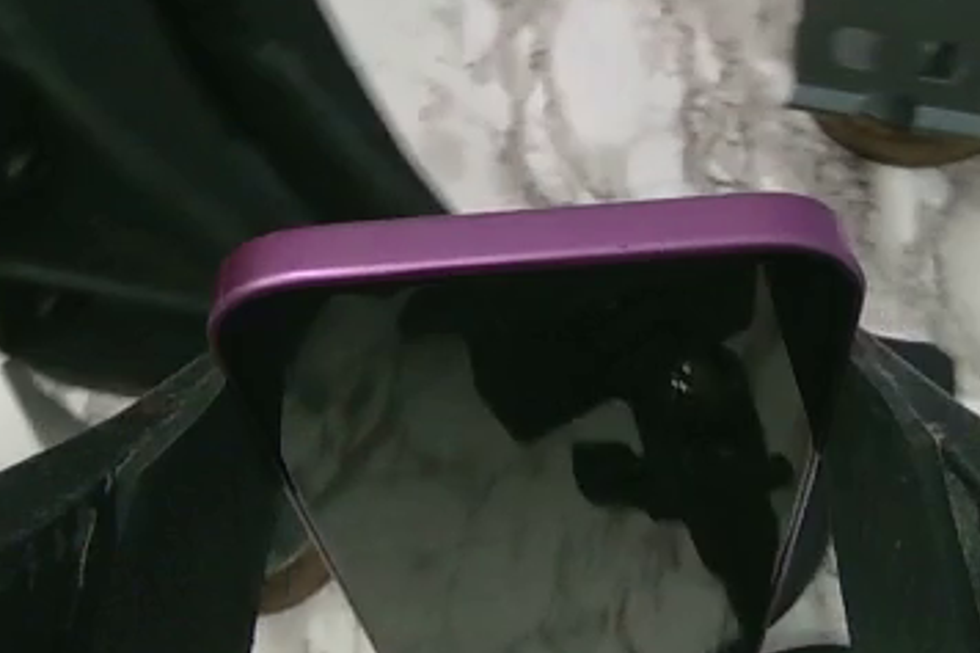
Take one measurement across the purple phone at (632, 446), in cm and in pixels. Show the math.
Physical size ≈ 6.6 cm
Endpoints: (286, 472), (821, 433)
Apparent size = √((821 − 286)² + (472 − 433)²) = 536 px
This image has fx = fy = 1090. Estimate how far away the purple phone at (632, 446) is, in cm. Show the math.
Depth = focal length × physical size / apparent size = 1090 × 6.6 / 536 = 13.4 cm
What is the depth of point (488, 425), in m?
0.128
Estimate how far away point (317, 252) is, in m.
0.109
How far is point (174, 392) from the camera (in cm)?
11.8
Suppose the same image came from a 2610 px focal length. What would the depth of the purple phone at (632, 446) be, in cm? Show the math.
Depth = focal length × physical size / apparent size = 2610 × 6.6 / 536 = 32.1 cm
